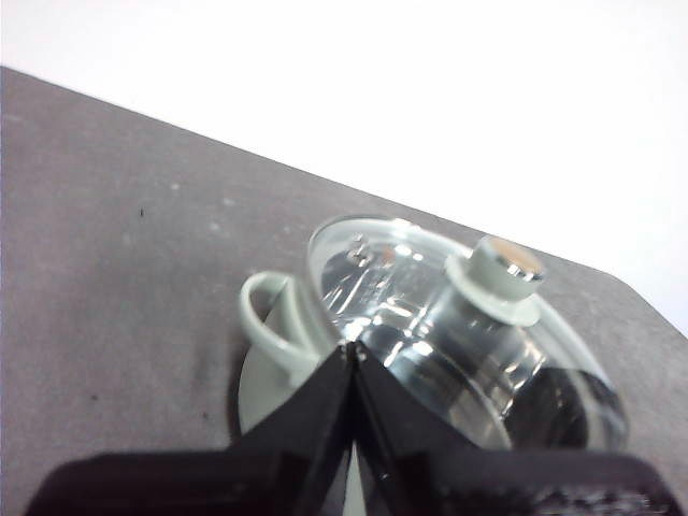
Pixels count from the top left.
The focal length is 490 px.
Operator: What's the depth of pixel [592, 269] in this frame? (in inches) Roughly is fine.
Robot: 45 in
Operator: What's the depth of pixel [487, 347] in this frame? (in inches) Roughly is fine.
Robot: 14 in
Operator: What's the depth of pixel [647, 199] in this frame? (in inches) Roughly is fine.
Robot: 42 in
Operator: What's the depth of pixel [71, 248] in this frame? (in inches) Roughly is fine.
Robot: 17 in
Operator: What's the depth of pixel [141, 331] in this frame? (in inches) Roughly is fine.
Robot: 15 in
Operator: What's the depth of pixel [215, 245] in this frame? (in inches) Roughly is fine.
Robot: 21 in
